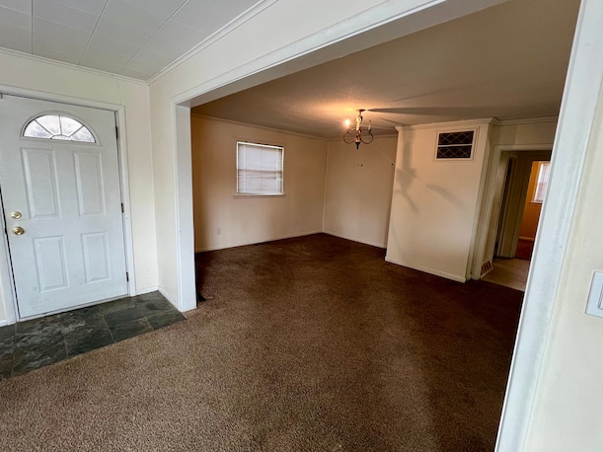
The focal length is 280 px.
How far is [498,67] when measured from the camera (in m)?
2.10

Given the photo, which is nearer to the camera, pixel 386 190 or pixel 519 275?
pixel 519 275

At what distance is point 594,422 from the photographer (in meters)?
0.74

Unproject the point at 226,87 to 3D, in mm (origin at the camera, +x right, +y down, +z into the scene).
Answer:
(-533, -987, 1958)

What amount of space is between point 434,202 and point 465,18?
310 cm

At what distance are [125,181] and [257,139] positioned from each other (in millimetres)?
2920

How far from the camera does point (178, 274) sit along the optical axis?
2869 mm

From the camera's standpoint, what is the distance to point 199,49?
2.10 meters

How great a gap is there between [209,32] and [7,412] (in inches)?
105

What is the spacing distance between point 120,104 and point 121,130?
0.26 meters

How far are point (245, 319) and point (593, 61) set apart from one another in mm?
2822

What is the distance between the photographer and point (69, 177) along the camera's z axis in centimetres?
265

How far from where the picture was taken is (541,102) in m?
2.90

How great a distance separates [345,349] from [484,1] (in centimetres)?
235

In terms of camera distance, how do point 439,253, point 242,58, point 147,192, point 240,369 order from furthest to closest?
point 439,253 > point 147,192 > point 240,369 > point 242,58

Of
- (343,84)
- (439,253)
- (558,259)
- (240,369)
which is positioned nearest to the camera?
(558,259)

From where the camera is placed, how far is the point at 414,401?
1.88 meters

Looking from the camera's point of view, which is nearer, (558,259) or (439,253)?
(558,259)

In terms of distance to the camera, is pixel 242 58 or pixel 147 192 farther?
pixel 147 192

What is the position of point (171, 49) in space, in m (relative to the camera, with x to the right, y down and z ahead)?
(-1.01, -1.37, 2.14)

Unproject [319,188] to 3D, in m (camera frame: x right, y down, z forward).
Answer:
(0.44, -0.94, 6.83)

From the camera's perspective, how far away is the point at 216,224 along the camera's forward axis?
5162 millimetres

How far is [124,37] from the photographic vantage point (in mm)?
1936
